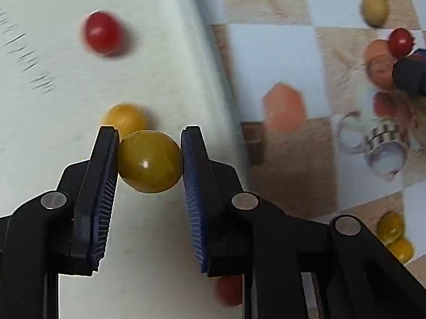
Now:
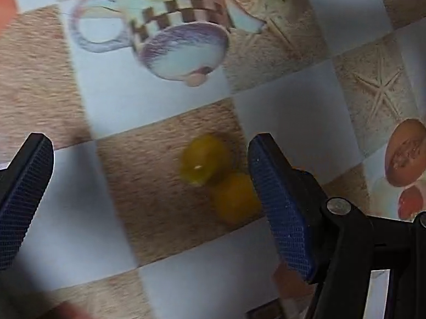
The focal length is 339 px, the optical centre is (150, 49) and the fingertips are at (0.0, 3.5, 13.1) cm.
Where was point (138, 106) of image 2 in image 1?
[362, 190]
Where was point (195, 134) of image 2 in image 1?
[383, 212]
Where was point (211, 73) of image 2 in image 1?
[397, 174]
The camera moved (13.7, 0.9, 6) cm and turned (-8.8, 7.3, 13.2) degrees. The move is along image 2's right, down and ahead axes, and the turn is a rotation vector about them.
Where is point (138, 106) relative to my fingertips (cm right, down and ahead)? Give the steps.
In image 1: (362, 190)
Lens distortion: too large to triangulate
Depth ≈ 14.7 cm
Right of the camera = (x - centre x) · depth / focal length = (138 - 150) · 14.7 / 339 = -0.5 cm
Down from the camera = (y - centre y) · depth / focal length = (106 - 49) · 14.7 / 339 = 2.5 cm
Offset = (right, down, depth) - fingertips = (-0.5, 2.5, 14.7) - (0.0, 3.5, 13.1) = (-0.5, -1.0, 1.6) cm
Between the fingers? no
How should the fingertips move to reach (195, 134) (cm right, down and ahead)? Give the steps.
In image 1: (383, 212)
Lens distortion: too large to triangulate
Depth ≈ 14.8 cm
Right of the camera = (x - centre x) · depth / focal length = (195 - 150) · 14.8 / 339 = 2.0 cm
Down from the camera = (y - centre y) · depth / focal length = (134 - 49) · 14.8 / 339 = 3.7 cm
Offset = (right, down, depth) - fingertips = (2.0, 3.7, 14.8) - (0.0, 3.5, 13.1) = (2.0, 0.2, 1.7) cm
Between the fingers? no
